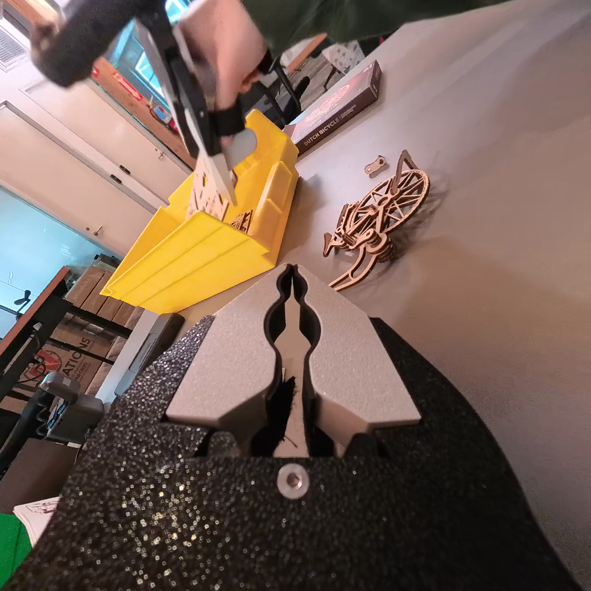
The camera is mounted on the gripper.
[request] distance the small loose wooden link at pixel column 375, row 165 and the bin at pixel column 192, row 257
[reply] 8.3 inches
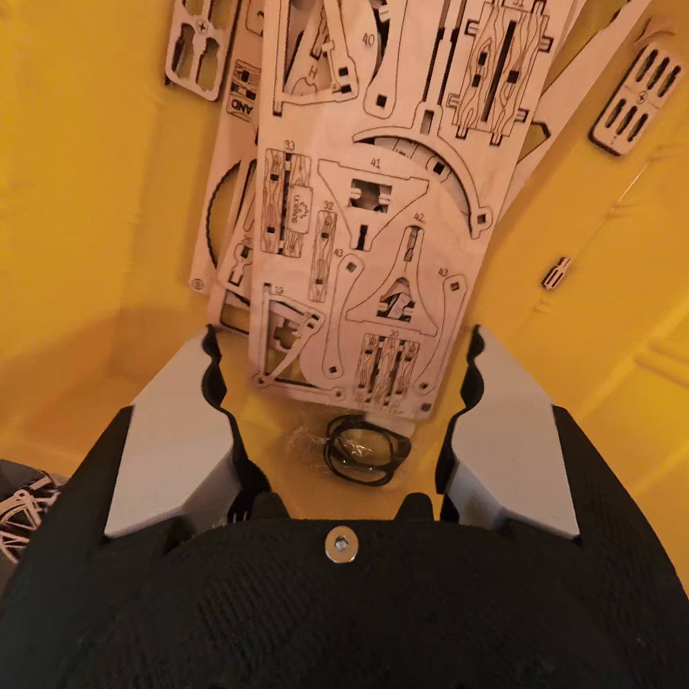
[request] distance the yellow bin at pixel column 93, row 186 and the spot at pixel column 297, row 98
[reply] 3.1 inches
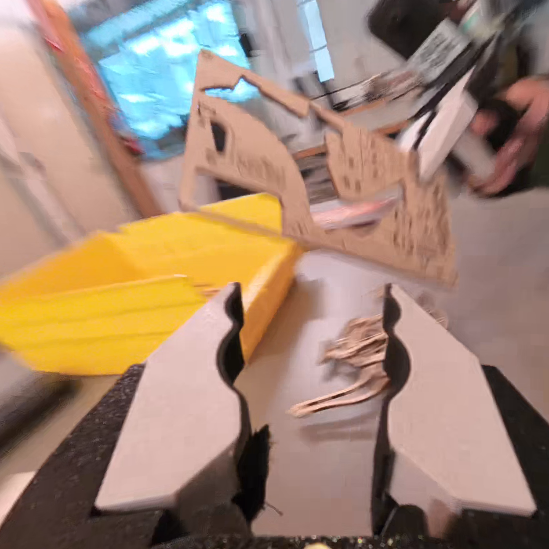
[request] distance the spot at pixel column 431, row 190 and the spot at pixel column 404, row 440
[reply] 8.1 inches
